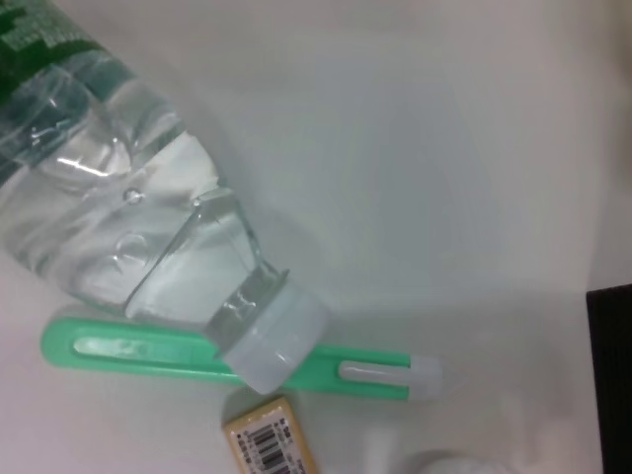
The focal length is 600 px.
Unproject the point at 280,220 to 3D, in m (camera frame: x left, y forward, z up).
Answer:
(0.015, 0.211, 0.006)

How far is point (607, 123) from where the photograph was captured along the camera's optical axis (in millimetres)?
249

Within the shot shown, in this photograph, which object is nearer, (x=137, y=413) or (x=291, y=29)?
(x=137, y=413)

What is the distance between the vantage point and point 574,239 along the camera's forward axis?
23.6cm

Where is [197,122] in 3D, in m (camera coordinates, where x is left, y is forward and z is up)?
(0.044, 0.211, 0.041)

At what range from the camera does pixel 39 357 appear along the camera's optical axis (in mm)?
186

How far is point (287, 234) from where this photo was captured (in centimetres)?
21.1

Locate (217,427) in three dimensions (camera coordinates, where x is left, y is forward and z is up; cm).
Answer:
(3.4, 19.3, -6.1)

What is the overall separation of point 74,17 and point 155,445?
0.479 feet

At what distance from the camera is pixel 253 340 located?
160mm

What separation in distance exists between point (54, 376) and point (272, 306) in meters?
0.08

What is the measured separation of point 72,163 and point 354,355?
0.355ft

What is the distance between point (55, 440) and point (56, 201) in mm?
79

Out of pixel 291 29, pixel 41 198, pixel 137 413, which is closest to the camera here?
pixel 41 198

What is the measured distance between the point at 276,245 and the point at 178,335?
45mm

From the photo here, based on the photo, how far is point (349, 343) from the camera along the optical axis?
0.21 metres

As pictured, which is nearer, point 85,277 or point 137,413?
point 85,277

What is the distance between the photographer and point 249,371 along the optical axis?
0.16 metres

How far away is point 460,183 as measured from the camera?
0.23 m

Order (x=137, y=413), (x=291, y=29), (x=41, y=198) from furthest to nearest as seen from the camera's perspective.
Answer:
(x=291, y=29), (x=137, y=413), (x=41, y=198)

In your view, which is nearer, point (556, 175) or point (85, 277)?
point (85, 277)

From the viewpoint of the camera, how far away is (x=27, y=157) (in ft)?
0.47

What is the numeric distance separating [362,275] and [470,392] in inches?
2.24
